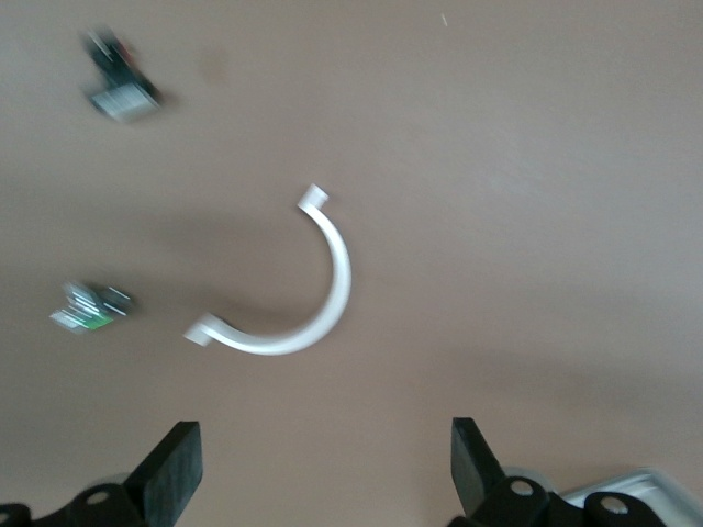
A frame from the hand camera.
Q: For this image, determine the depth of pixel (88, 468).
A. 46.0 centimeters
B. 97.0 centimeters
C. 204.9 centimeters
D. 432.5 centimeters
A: A
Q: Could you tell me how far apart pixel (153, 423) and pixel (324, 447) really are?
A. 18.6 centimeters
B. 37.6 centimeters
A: A
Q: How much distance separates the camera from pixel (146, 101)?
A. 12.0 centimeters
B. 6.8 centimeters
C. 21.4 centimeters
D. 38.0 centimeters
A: D
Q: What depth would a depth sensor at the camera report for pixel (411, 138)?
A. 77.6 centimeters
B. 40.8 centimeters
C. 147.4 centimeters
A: B
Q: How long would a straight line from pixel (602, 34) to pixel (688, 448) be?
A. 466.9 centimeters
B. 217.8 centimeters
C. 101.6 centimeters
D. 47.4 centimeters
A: D
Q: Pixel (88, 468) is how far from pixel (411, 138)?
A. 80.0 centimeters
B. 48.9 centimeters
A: B
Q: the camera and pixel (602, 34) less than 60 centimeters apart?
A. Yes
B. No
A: A
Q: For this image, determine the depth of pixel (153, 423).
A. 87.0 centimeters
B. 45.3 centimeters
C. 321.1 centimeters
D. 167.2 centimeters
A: B
